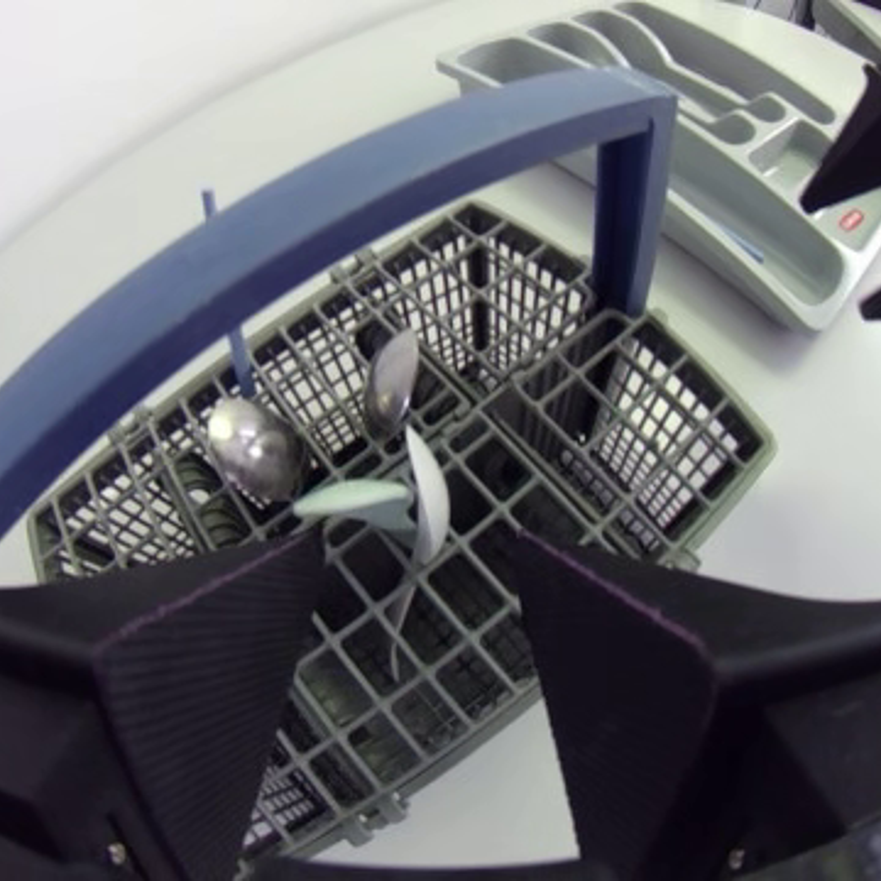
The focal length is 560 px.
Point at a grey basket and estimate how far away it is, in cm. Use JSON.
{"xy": [512, 402], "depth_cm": 16.4}
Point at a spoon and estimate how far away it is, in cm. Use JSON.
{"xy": [250, 439], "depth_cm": 14.2}
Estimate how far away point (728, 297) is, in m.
0.319
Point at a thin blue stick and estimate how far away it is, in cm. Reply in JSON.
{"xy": [241, 353], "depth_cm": 17.6}
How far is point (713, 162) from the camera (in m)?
0.336
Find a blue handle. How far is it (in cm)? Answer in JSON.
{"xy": [485, 135], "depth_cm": 7.8}
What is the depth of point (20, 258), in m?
0.438
